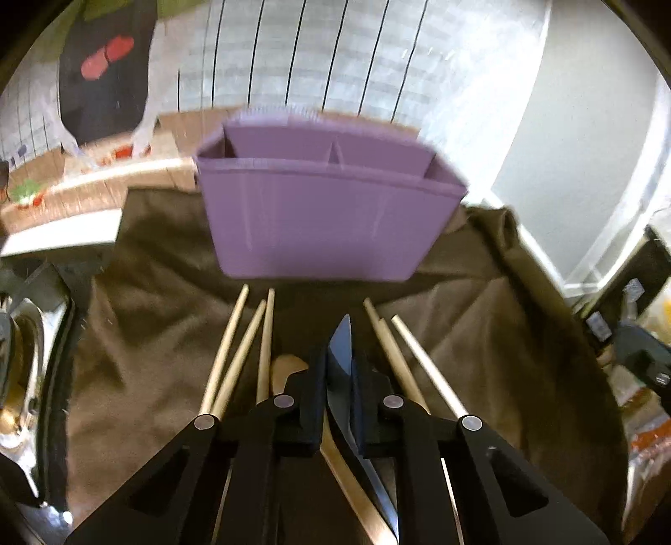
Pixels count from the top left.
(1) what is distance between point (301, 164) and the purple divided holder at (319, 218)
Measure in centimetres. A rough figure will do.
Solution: approx 4 cm
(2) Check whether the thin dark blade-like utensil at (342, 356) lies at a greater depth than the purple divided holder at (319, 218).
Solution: No.
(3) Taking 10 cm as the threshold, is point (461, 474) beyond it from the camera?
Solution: No.
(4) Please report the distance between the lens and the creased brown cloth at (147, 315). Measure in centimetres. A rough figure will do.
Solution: Depth: 15 cm.
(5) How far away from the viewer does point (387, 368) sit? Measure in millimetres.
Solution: It's about 171 mm away.
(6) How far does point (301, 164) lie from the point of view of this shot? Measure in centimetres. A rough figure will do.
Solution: Estimated at 13 cm.
